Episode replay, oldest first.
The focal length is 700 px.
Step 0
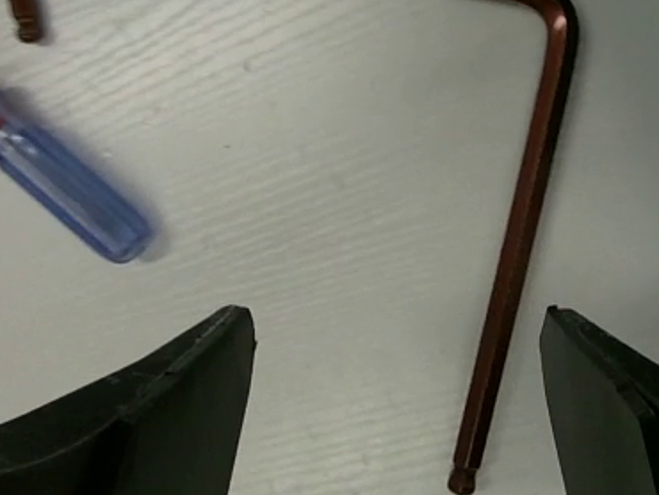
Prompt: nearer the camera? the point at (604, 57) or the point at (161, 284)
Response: the point at (604, 57)

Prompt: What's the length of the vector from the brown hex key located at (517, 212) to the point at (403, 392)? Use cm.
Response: 7.6 cm

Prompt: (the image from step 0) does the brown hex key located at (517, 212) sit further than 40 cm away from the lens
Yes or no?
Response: no

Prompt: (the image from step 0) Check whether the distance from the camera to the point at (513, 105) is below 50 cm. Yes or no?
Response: yes

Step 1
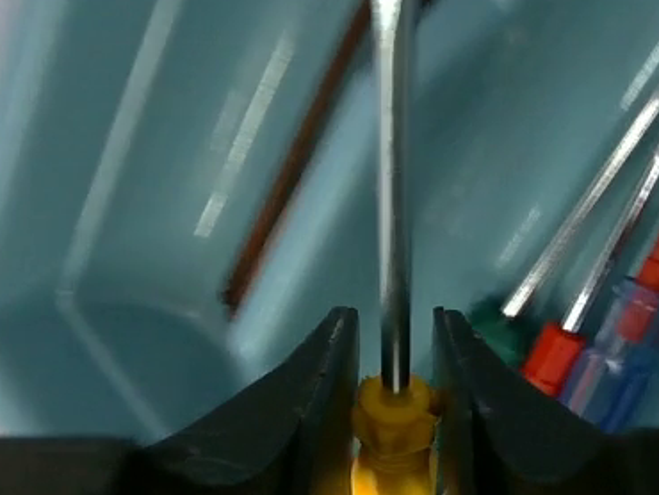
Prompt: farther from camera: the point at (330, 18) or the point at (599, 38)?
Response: the point at (330, 18)

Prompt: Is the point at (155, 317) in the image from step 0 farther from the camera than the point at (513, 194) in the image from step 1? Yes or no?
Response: yes

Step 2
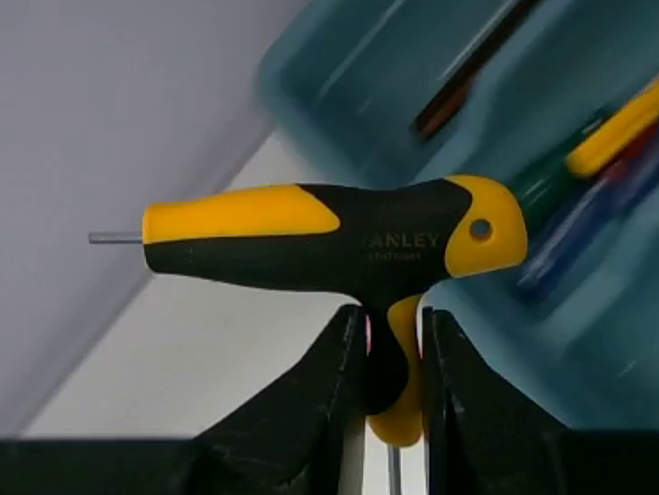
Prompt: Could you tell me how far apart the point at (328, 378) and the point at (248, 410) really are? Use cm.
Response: 1.5 cm

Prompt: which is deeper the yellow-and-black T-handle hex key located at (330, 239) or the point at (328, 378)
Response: the yellow-and-black T-handle hex key located at (330, 239)

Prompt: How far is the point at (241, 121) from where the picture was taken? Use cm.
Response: 57.3 cm

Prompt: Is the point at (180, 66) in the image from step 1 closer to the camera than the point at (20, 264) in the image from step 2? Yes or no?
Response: yes

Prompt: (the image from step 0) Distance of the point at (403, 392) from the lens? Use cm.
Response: 24.9 cm

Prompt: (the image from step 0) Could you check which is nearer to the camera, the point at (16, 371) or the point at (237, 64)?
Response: the point at (237, 64)

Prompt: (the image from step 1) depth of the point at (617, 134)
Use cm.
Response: 19.6 cm

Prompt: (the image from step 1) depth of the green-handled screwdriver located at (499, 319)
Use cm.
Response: 21.8 cm

